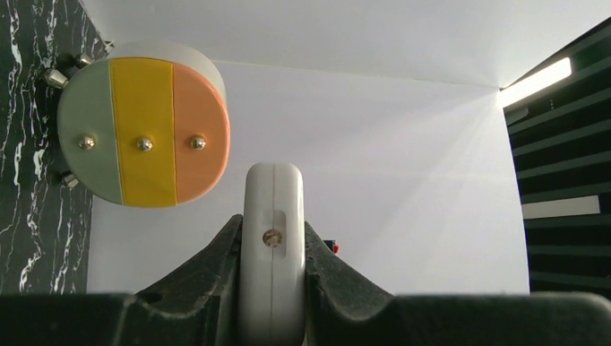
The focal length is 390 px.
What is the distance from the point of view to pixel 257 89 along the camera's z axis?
0.908 m

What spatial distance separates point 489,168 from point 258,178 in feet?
3.168

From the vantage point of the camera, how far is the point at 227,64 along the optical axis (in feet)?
2.968

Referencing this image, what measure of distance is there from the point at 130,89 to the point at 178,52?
3.89 inches

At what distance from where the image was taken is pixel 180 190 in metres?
0.583

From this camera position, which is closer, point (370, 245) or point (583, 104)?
point (370, 245)

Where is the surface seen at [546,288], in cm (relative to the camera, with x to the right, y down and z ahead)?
(141.8, 68.2, 236.5)

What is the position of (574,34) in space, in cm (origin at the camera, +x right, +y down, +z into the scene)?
(55.4, -28.5, 83.7)

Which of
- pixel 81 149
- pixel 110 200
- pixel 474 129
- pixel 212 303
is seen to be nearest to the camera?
pixel 212 303

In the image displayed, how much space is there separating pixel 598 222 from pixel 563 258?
11.09 inches

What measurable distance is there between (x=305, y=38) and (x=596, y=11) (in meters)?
0.550

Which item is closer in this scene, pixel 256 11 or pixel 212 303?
pixel 212 303

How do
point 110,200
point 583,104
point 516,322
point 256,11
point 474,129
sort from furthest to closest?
point 583,104 > point 474,129 > point 256,11 > point 110,200 > point 516,322

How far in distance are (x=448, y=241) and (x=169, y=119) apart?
67.3 centimetres

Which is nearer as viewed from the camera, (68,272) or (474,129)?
(68,272)

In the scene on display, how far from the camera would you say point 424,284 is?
870mm

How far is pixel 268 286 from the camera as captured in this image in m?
0.099

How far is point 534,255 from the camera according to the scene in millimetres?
2431

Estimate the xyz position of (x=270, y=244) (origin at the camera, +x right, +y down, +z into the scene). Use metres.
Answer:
(-0.010, 0.019, 0.105)

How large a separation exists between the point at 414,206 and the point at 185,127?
57.4 centimetres

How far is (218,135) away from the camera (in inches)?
22.00

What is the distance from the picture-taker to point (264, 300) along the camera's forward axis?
0.097 meters

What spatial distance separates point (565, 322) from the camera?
3.4 centimetres
